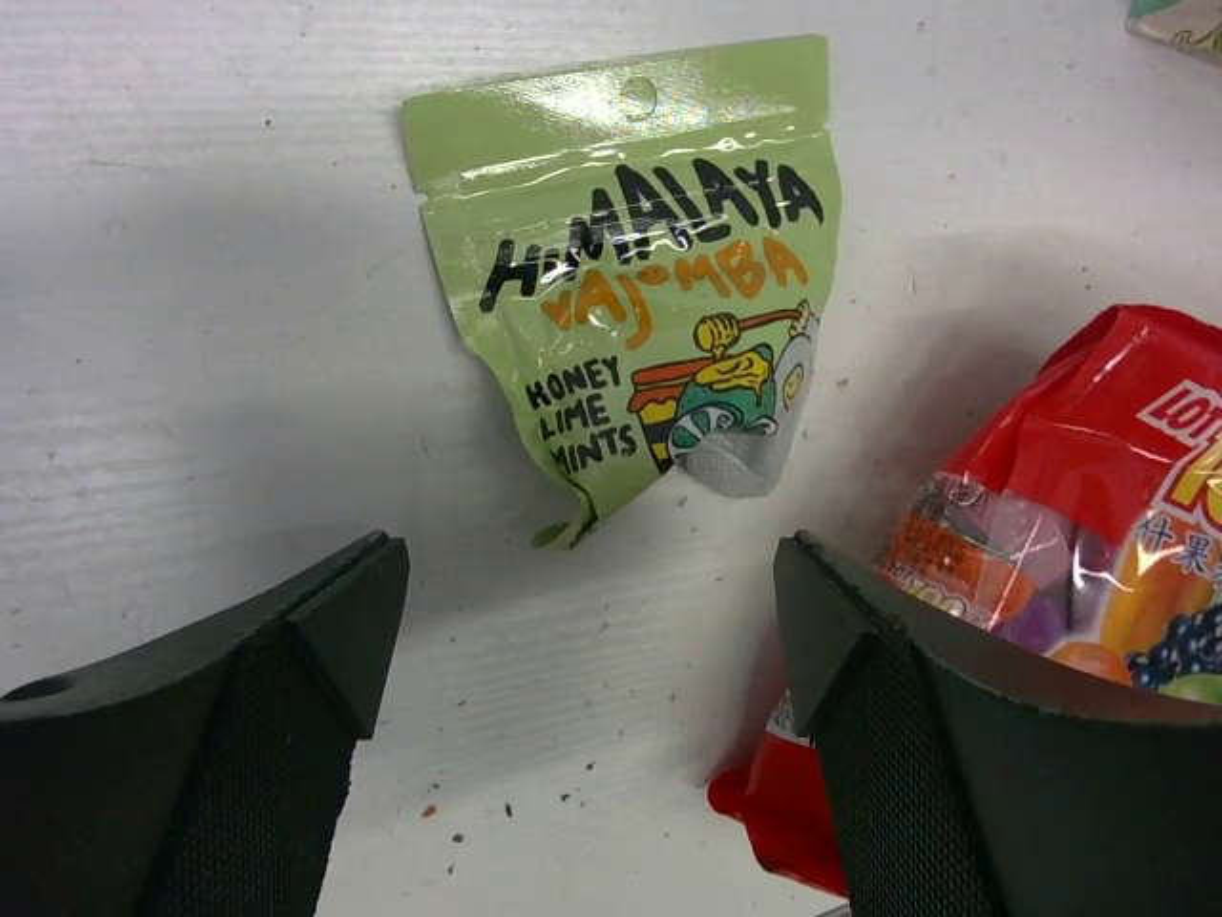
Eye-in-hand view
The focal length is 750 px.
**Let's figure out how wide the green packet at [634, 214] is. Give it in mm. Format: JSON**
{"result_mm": 81}

